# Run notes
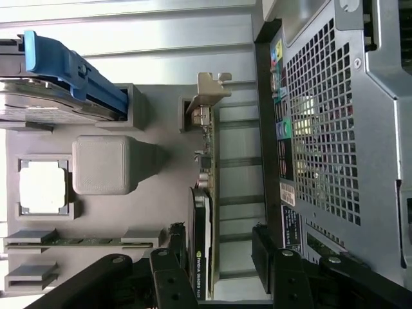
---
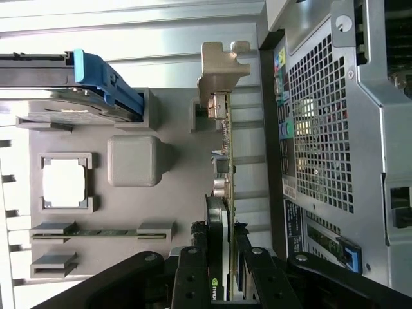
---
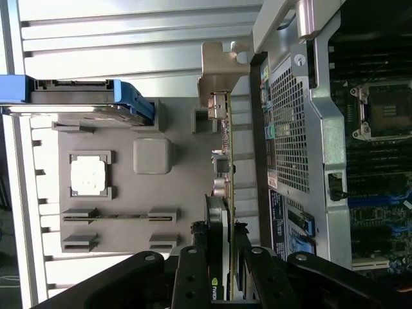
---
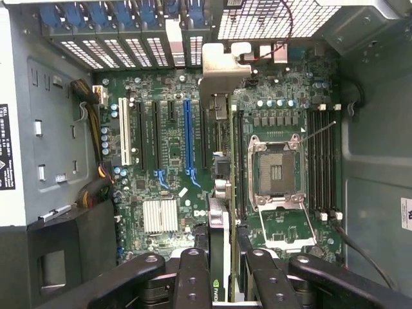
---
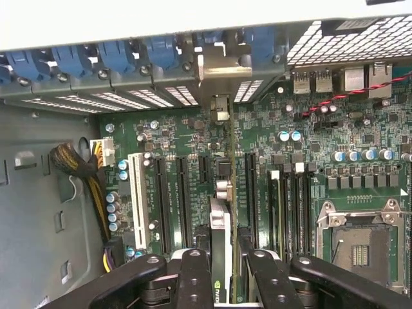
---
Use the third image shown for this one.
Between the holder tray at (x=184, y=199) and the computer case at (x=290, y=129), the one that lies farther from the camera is the holder tray.
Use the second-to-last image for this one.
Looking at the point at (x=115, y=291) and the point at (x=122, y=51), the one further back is the point at (x=122, y=51).
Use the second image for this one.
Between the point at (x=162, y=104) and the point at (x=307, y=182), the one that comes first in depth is the point at (x=307, y=182).
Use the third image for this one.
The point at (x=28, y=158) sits 342 millimetres from the camera.
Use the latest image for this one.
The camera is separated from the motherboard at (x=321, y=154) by 222 millimetres.
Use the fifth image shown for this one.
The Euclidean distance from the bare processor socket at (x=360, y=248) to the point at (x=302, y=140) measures 111 millimetres.
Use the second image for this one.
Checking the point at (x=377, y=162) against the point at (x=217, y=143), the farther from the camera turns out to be the point at (x=217, y=143).
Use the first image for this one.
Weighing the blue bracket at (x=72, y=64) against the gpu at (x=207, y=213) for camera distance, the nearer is the blue bracket.
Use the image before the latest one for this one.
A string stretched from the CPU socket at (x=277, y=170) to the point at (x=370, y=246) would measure 138 millimetres.
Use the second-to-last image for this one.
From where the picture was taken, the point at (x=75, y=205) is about 265 millimetres away.
